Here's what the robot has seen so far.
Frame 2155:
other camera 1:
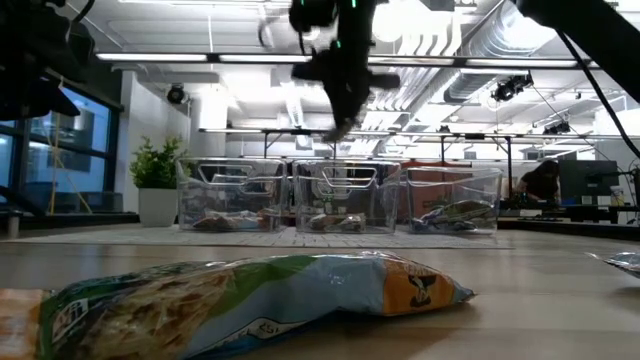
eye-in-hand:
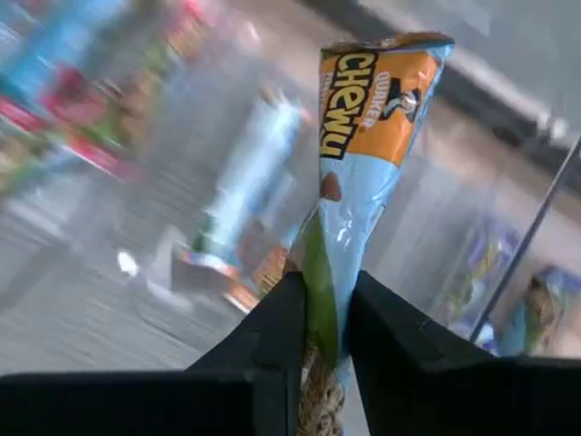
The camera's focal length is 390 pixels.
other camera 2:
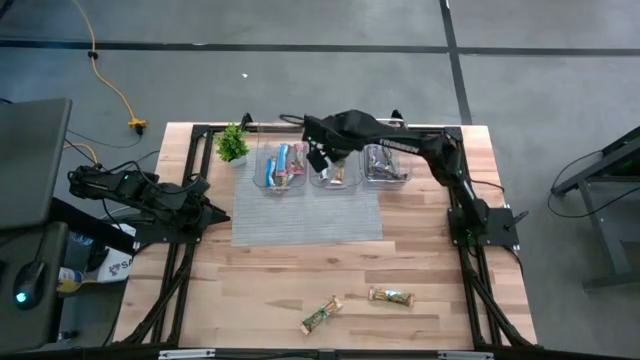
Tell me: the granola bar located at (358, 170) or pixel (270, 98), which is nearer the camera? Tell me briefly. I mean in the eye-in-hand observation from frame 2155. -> The nearer one is the granola bar located at (358, 170).
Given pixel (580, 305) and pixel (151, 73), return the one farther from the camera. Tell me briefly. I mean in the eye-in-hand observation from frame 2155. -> Pixel (580, 305) is more distant.
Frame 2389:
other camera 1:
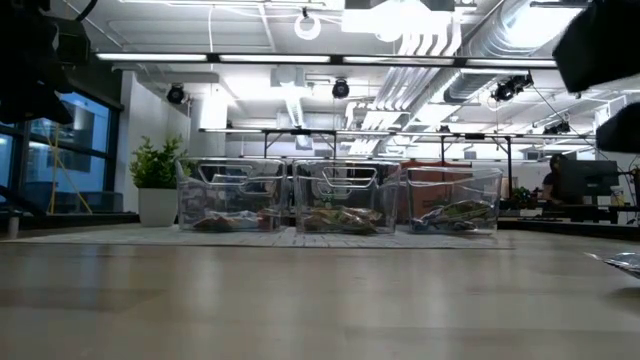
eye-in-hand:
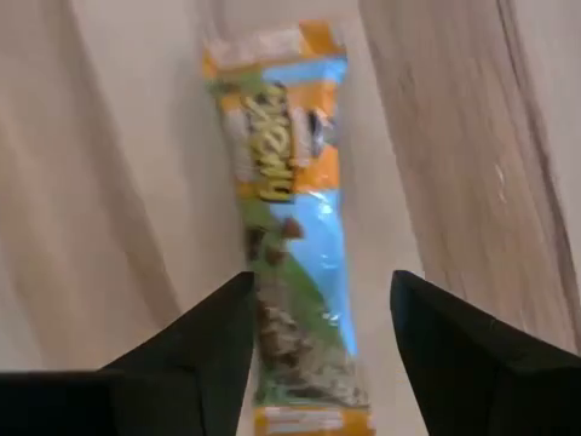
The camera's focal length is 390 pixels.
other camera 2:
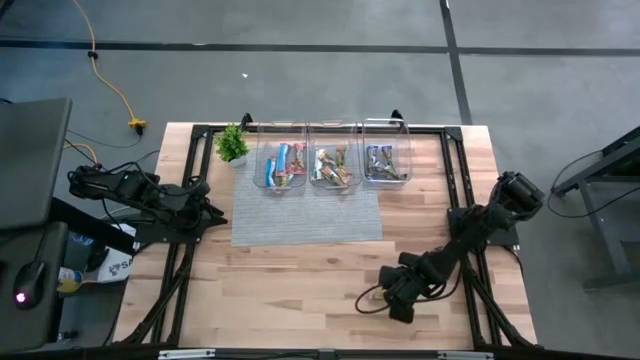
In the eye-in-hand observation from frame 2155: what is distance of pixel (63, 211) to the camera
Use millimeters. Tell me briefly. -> Close to 264 millimeters.
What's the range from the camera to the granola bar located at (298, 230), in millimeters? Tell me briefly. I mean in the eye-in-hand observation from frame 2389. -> I'd estimate 116 millimeters.
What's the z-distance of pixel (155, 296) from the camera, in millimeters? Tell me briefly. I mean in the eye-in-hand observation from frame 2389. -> Maybe 147 millimeters.
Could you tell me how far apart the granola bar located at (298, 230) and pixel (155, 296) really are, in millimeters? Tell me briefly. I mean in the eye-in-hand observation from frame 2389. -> Close to 67 millimeters.
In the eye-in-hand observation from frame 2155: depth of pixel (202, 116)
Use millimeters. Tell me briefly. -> 280 millimeters or so.
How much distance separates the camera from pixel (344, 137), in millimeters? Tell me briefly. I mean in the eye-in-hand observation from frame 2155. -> Close to 95 millimeters.
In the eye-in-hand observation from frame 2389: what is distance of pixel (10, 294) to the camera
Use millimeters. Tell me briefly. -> Looks like 158 millimeters.
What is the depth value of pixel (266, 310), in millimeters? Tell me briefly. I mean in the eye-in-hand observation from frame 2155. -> About 78 millimeters from the camera.
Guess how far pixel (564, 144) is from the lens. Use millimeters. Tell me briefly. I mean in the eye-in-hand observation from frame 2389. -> I'd say 115 millimeters.
